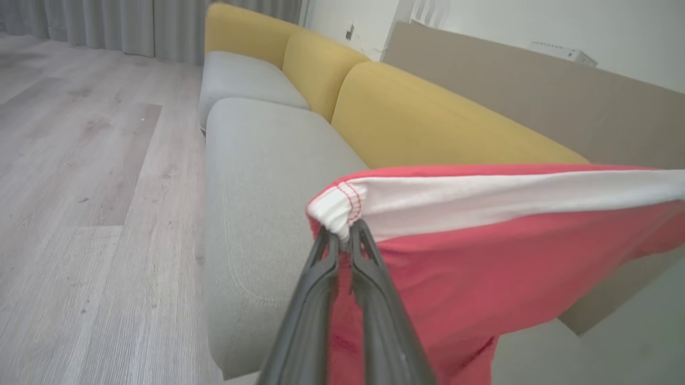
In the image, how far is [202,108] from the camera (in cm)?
134.8

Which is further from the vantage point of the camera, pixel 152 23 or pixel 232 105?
pixel 152 23

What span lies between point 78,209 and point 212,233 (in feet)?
2.25

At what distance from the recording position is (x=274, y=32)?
7.113ft

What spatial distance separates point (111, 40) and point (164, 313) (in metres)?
3.14

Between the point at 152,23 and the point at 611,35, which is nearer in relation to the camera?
the point at 611,35

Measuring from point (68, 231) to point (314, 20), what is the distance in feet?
8.70

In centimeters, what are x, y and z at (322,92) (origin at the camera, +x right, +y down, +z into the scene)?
(-10.9, -63.5, 148.5)

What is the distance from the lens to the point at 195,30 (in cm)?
266.6

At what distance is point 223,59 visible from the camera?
1.82 meters

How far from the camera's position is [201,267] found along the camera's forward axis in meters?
0.84

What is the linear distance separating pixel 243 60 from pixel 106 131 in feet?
3.50

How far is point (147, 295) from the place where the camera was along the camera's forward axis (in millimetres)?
715

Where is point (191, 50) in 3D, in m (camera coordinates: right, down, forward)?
(-1.624, -1.662, 2.759)

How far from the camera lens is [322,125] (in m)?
1.24

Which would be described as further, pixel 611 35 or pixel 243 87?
pixel 243 87

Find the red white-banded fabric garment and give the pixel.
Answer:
[481, 256]

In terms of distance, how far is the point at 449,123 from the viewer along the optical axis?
2.578 ft
